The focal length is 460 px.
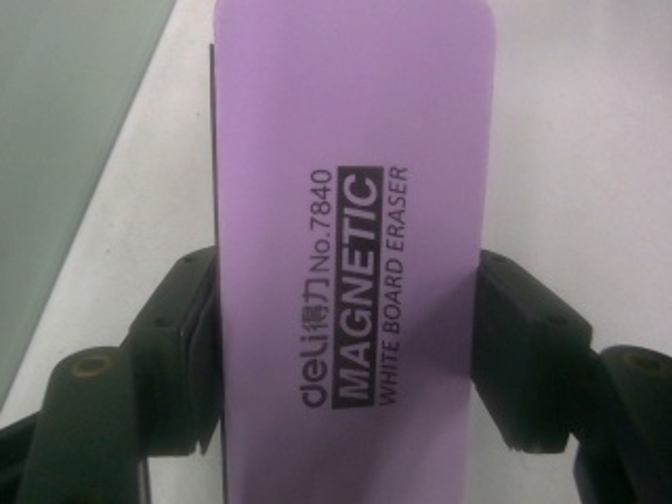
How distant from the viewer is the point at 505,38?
6.63 inches

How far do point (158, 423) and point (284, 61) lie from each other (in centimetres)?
5.9

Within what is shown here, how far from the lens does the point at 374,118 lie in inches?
2.98

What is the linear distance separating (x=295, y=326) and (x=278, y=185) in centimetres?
2.3

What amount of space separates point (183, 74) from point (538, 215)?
12.6 cm

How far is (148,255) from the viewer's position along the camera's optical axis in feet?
0.44

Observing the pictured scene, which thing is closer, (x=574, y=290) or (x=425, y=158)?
(x=425, y=158)

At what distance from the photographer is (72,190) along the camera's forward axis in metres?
0.13

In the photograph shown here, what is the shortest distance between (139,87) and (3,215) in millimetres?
59

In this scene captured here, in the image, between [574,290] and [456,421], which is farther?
[574,290]

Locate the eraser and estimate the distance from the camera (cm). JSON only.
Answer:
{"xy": [353, 253], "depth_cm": 7.7}

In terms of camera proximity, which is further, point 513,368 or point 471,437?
point 471,437

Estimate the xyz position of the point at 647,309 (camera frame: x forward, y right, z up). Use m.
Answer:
(0.156, 0.100, -0.019)

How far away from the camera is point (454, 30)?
3.02 inches

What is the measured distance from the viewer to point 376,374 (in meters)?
0.08

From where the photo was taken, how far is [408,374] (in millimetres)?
82

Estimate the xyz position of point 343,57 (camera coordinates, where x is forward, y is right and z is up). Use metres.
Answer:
(0.073, 0.001, 0.031)

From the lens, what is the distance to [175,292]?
7.6 centimetres
